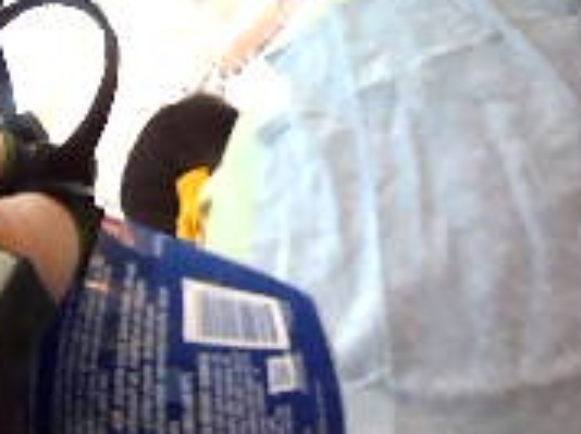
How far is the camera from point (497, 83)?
14.9cm

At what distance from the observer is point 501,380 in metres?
0.107

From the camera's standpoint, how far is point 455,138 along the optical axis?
0.171 m

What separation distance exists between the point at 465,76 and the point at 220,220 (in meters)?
0.356

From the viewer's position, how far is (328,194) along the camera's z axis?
253 mm

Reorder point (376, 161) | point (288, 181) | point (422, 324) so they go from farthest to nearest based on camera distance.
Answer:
point (288, 181), point (376, 161), point (422, 324)

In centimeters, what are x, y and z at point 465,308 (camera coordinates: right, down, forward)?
(10.8, 6.1, 13.9)

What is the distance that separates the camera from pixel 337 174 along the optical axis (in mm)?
250

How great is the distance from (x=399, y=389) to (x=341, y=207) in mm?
159

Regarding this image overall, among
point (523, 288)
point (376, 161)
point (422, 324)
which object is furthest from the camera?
point (376, 161)

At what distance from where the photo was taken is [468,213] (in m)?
0.154

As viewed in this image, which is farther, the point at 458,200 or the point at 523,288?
the point at 458,200

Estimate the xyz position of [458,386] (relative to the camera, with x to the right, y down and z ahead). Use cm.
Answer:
(10.3, 11.1, 12.5)

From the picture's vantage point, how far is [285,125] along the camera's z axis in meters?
0.334

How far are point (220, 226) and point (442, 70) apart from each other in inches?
13.50

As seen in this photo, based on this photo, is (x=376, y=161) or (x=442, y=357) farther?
(x=376, y=161)

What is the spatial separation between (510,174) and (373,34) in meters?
0.238

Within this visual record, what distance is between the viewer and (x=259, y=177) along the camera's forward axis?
34.3 cm

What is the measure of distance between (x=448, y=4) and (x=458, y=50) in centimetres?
8.0

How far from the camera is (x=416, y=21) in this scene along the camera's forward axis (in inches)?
8.64

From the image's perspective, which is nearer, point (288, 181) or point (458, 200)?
point (458, 200)

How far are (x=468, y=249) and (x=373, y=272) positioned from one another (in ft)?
0.239

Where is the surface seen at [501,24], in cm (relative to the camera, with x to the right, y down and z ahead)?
(19.5, -17.3, 14.8)
